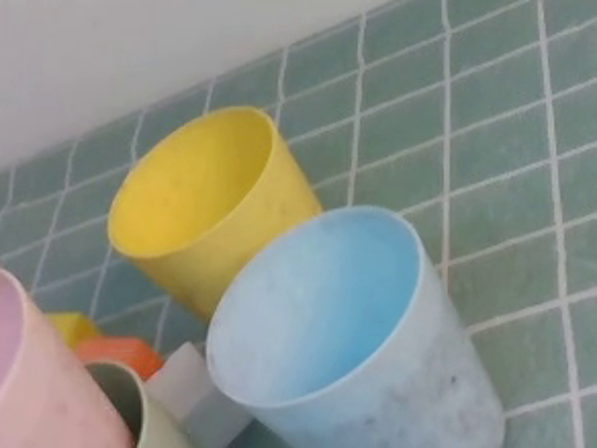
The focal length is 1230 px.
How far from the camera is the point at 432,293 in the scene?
38.4 cm

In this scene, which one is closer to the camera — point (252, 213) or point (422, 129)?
point (252, 213)

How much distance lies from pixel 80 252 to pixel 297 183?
212mm

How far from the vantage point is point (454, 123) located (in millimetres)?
566

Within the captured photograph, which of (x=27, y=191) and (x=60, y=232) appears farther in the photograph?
(x=27, y=191)

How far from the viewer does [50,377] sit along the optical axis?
1.173 ft

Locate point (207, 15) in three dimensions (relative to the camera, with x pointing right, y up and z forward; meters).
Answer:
(-0.051, 0.117, 0.686)

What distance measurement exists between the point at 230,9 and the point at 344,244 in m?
0.291

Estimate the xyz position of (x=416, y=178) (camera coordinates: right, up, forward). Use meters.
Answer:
(0.053, 0.020, 0.554)

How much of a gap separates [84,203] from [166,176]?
180 mm

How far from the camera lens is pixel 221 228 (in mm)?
454

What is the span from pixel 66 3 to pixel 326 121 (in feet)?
0.573

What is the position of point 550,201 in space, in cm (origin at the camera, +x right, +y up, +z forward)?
(10.2, 0.9, 49.9)

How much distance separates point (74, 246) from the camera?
0.667m

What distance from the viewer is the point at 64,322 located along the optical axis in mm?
557

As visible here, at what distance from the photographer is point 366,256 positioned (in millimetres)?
423

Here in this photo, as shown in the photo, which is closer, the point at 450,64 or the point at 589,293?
the point at 589,293

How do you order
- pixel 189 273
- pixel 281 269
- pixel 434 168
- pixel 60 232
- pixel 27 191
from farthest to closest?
pixel 27 191, pixel 60 232, pixel 434 168, pixel 189 273, pixel 281 269

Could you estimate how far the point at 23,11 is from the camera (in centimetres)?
69.6

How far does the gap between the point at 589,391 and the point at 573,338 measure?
0.083ft

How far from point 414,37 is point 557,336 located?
227 mm

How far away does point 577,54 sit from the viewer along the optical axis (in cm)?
55.3

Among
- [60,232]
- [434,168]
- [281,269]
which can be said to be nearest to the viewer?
[281,269]
